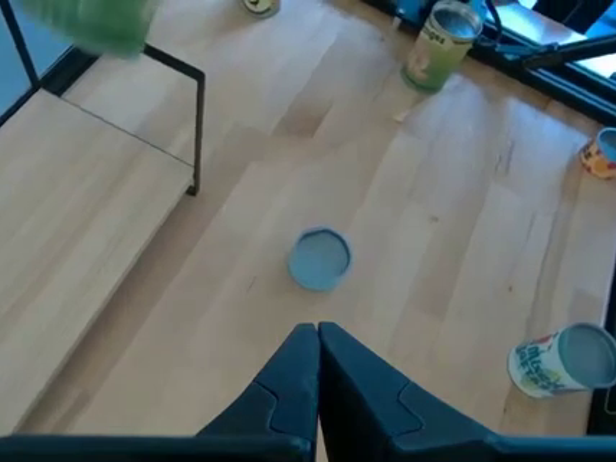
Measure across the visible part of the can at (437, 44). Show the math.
Physical size ≈ 6.4 cm
Edge pixels: (418, 35), (462, 57)
Apparent size = √((462 − 418)² + (57 − 35)²) = 49 px
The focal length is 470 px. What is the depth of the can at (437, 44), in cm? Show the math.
Distance from the camera = focal length × physical size ÷ apparent size = 470 × 6.4 ÷ 49 = 61.4 cm
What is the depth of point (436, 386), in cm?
49.8
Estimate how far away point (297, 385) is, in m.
0.073
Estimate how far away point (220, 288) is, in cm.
50.2
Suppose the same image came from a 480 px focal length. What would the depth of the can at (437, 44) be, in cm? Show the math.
Distance from the camera = focal length × physical size ÷ apparent size = 480 × 6.4 ÷ 49 = 62.7 cm
